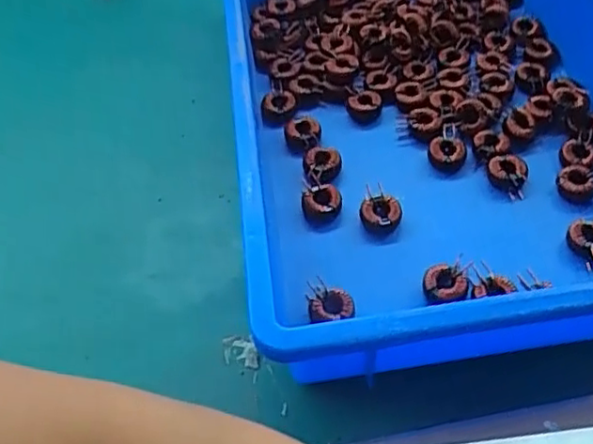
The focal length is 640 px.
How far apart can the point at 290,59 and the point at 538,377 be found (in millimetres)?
318

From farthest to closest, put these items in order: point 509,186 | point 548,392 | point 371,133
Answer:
point 371,133 → point 509,186 → point 548,392

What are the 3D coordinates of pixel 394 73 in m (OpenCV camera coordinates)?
(0.080, -0.122, 0.520)

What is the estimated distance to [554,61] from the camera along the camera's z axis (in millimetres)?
523

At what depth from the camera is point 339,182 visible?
1.500 ft

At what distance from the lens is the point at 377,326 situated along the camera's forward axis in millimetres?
309

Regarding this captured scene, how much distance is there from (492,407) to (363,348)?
4.01 inches

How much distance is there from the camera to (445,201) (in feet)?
1.478

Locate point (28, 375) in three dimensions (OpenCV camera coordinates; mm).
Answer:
(-107, 62, 264)

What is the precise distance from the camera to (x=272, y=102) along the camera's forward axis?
50.9 centimetres

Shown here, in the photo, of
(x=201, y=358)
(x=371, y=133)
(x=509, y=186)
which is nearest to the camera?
(x=201, y=358)

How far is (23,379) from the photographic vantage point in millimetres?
260

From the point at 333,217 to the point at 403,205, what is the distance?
1.98 inches

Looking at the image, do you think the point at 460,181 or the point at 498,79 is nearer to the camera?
the point at 460,181

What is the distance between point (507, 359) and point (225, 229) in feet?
0.692

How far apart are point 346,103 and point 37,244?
1.709 feet

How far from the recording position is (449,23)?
0.550 m

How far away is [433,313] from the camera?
31.2 cm

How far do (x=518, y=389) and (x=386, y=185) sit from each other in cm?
16.5

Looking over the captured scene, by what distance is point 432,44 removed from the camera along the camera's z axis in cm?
53.7

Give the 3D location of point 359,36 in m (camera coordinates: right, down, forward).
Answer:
(0.053, -0.157, 0.533)

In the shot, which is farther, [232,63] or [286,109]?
[286,109]

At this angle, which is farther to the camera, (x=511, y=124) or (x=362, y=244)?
(x=511, y=124)
